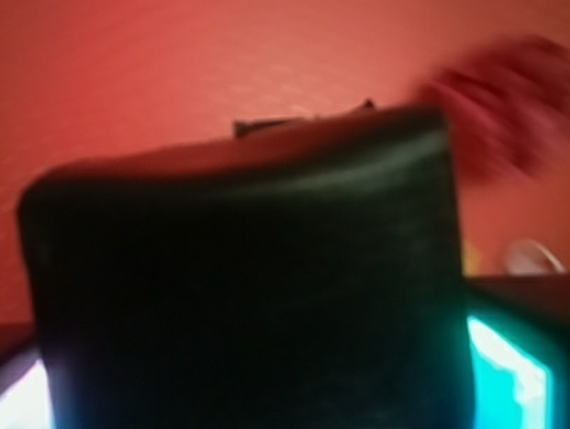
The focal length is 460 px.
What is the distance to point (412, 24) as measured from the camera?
172mm

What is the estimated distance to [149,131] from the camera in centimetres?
16.3

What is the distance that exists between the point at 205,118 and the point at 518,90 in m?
0.103

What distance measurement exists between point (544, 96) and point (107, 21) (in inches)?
5.75

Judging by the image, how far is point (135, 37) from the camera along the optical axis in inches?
6.29

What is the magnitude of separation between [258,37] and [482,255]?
0.120 meters

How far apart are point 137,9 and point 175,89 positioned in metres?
0.032

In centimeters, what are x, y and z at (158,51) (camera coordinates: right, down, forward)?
(-4.5, -5.9, 16.1)

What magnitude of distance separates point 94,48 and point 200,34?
0.127 feet

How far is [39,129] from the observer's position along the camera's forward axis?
0.158m

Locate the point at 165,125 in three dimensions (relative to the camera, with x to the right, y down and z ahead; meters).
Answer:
(-0.043, -0.032, 0.164)

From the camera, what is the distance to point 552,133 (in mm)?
136

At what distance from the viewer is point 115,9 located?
158 mm

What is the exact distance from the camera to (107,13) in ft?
0.517

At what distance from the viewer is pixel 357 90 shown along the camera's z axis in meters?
0.172

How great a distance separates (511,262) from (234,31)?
0.139 metres

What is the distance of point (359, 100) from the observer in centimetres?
17.2

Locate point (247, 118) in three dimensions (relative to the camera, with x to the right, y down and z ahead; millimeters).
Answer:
(-14, -35, 168)
